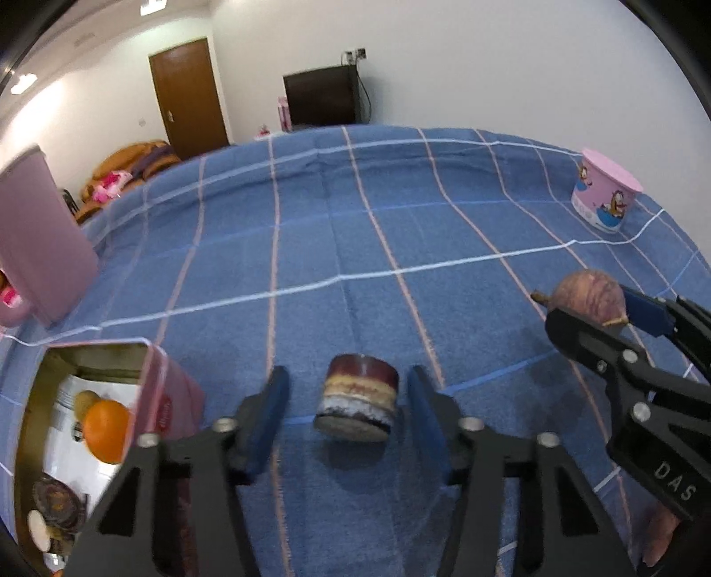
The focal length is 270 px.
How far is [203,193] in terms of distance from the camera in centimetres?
26.5

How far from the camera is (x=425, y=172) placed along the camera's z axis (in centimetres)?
27.2

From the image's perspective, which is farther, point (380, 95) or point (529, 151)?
point (380, 95)

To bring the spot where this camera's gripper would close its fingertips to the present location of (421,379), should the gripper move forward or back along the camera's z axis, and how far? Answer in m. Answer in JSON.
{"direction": "back", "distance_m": 0.026}

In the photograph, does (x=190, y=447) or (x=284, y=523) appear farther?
(x=284, y=523)

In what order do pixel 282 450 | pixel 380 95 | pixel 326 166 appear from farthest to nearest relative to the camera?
pixel 380 95, pixel 326 166, pixel 282 450

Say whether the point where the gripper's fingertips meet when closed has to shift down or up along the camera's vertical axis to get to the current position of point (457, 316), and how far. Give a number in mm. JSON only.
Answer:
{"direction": "up", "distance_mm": 27}

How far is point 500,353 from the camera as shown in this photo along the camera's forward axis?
139 mm

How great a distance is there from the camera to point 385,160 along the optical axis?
27.0 centimetres

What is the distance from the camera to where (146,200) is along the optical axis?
10.41 inches

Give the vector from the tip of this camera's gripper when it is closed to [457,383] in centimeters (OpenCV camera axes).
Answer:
(5.8, 0.7, 0.0)

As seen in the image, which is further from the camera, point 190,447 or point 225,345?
point 225,345

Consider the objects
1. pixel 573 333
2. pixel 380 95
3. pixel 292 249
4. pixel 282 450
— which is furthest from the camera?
pixel 380 95

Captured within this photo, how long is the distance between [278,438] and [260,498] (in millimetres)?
32

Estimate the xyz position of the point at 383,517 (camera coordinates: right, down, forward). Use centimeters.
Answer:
(1.5, 9.2, 8.9)

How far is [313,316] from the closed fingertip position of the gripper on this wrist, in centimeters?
5.1

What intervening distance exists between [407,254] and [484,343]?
0.092 m

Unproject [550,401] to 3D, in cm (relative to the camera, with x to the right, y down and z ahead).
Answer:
(11.3, 5.4, 11.3)

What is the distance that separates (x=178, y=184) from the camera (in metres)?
0.264

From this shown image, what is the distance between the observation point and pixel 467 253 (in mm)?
201

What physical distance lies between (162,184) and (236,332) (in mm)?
260

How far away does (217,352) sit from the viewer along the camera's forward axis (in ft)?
0.508

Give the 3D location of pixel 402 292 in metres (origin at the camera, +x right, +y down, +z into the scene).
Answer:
(0.036, -0.007, 0.177)

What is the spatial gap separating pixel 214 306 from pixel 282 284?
5.4 cm

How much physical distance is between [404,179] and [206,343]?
0.821ft

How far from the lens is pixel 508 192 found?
0.273 m

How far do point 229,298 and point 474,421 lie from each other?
174 mm
